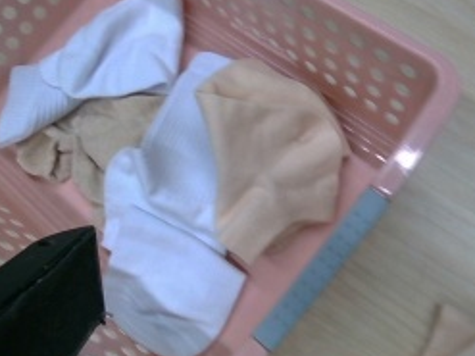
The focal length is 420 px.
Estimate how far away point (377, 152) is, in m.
0.260
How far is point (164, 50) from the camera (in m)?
0.281
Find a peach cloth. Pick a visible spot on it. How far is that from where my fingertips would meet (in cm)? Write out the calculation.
Where the fingertips would meet: pixel (297, 237), depth ≈ 11.2 cm
Peach cloth: pixel (275, 131), depth ≈ 23.6 cm
Ahead = object depth - fingertip depth = 23.6 - 11.2 = 12.4 cm
Right of the fingertips ≈ -0.2 cm
Down from the fingertips ≈ -5.2 cm
Distance = √(ahead² + right² + down²) = √(12.4² + (-0.2)² + (-5.2)²) = 13.4 cm
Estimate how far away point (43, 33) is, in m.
0.316
